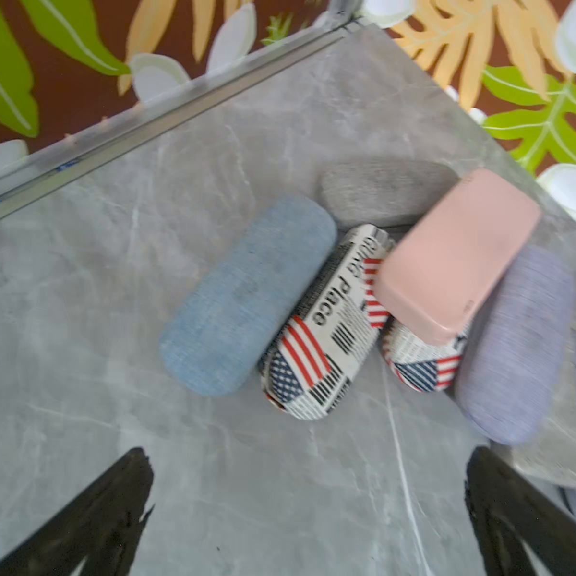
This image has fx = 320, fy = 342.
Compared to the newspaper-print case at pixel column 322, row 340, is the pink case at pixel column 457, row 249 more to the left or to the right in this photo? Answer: right
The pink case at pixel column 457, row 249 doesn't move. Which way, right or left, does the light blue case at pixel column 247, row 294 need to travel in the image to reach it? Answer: right
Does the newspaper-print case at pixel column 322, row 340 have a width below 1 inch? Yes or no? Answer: No
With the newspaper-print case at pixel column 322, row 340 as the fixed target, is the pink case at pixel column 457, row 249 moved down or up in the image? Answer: down
